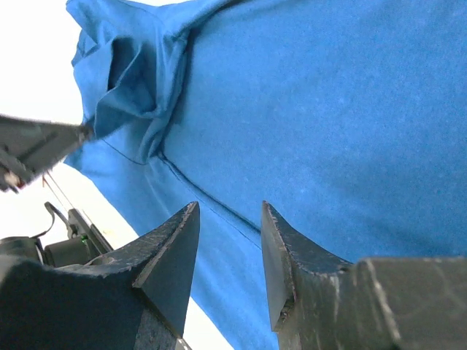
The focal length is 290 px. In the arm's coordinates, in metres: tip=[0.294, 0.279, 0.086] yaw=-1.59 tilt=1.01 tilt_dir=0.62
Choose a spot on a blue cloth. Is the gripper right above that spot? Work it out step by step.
Blue cloth: at (322, 109)
Spot straight below the gripper: (302, 191)
Offset right in the image: about 0.014 m
Offset up in the image: about 0.054 m
Image right, in the arm's axes = (cos(yaw), sin(yaw)) = (cos(-1.59), sin(-1.59)) = (-0.019, -1.000)
Image up, in the arm's axes = (-sin(yaw), cos(yaw)) = (1.000, -0.019)
Move = offset right * image right + offset up * image up = 0.014 * (-0.019, -1.000) + 0.054 * (1.000, -0.019) = (0.054, -0.015) m
Target = tip + move = (0.294, 0.279) + (0.054, -0.015) = (0.348, 0.264) m
Distance to move = sqrt(0.054^2 + (-0.015)^2) = 0.056 m
Lined up (within 0.02 m)? 0.056 >= 0.02, so no
